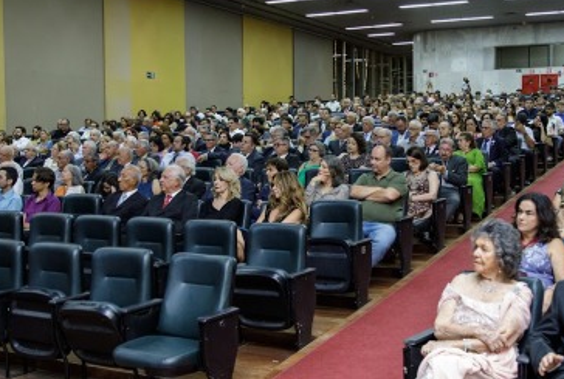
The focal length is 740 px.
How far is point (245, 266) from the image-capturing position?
4508mm

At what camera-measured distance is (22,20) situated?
14.6m

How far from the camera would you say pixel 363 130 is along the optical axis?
36.9 ft

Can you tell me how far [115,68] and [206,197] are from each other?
1141cm

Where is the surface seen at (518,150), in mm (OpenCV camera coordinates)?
(3069, -503, 9498)

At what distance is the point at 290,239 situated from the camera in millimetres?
4697

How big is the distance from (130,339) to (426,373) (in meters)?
1.84

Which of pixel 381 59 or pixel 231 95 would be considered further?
pixel 381 59

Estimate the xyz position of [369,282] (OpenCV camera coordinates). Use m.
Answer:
(0.67, 0.71, 5.61)

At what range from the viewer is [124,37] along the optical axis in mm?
17275

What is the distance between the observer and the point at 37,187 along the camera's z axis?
20.6ft

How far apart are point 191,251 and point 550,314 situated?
103 inches

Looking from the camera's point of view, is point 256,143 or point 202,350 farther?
point 256,143

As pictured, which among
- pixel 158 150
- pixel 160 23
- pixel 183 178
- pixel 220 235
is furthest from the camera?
pixel 160 23

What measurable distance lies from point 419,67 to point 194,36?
11.1 metres

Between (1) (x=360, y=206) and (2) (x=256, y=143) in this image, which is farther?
(2) (x=256, y=143)

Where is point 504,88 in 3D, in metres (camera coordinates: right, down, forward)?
(8.15, -3.69, 26.86)

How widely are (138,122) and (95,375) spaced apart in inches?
425

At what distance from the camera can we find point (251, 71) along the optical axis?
22418mm

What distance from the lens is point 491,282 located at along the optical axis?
9.92 feet

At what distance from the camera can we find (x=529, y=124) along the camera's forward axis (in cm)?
1146

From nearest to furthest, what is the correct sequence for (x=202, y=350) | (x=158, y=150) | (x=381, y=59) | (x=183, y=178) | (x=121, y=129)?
(x=202, y=350) < (x=183, y=178) < (x=158, y=150) < (x=121, y=129) < (x=381, y=59)

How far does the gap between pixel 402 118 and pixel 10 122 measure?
7.61m
